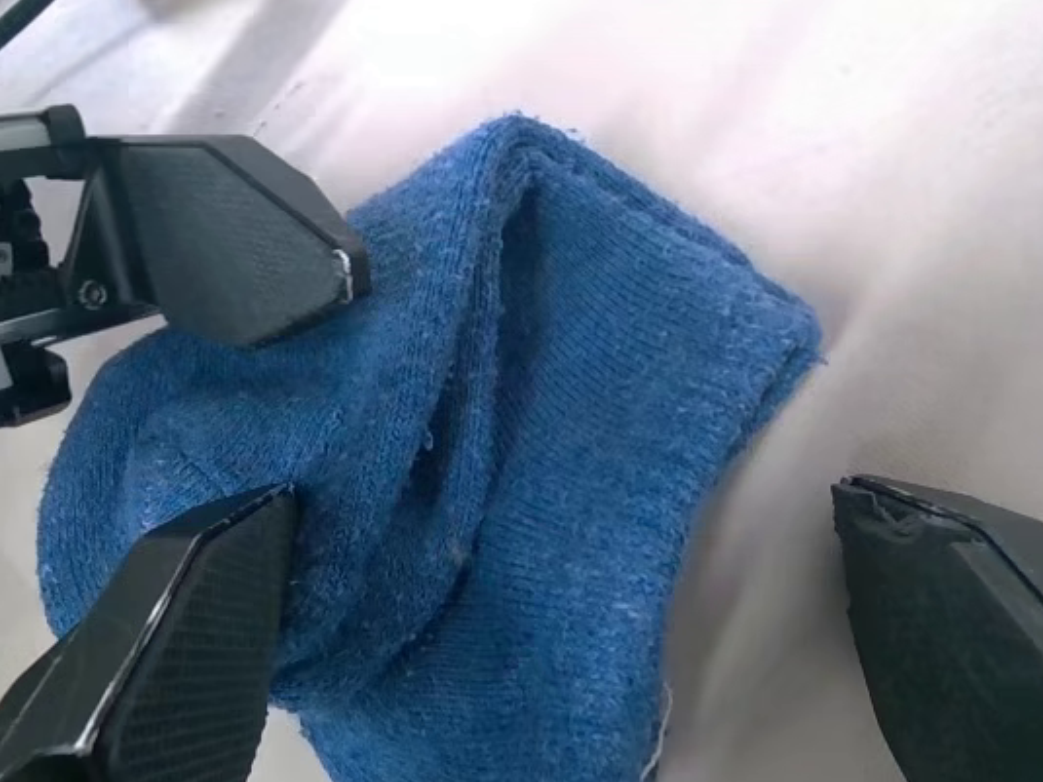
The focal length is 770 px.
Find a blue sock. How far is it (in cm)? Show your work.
Pixel: (505, 509)
Edge pixels: (299, 716), (648, 192)
Size in the image = sqrt((648 - 299)**2 + (716 - 192)**2) = 630 px
True size ~ 8.8 cm
Depth = focal length * true size / size in the image = 770 * 8.8 / 630 = 10.8 cm
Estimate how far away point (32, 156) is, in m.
0.124
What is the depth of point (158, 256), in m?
0.123
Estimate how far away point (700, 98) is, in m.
0.127
